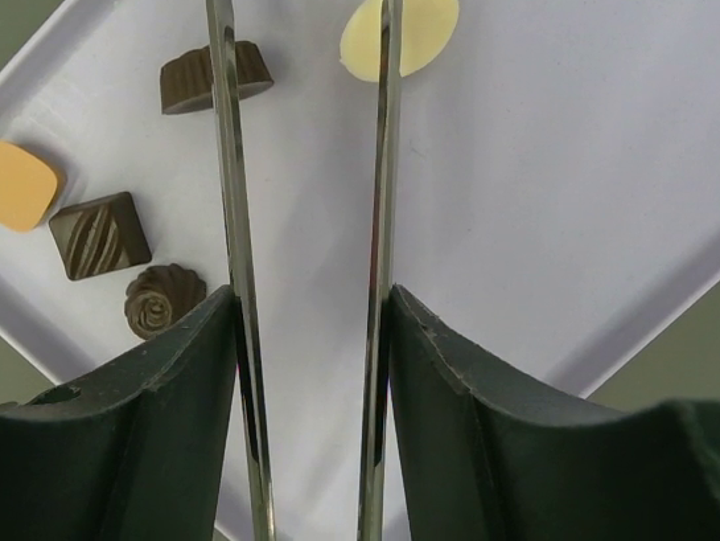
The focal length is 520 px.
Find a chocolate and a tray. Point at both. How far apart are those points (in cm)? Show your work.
Chocolate: at (102, 236), depth: about 17.3 cm
Tray: at (563, 171), depth: about 18.5 cm
Gap across the image: about 16.2 cm
Depth gap = 18.5 - 17.3 = 1.2 cm
Distance = sqrt(gap across the image^2 + depth gap^2) = sqrt(16.2^2 + 1.2^2) = 16.2 cm
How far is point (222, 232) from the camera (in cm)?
18.7
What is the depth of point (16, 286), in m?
0.188
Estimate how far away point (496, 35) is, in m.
0.177
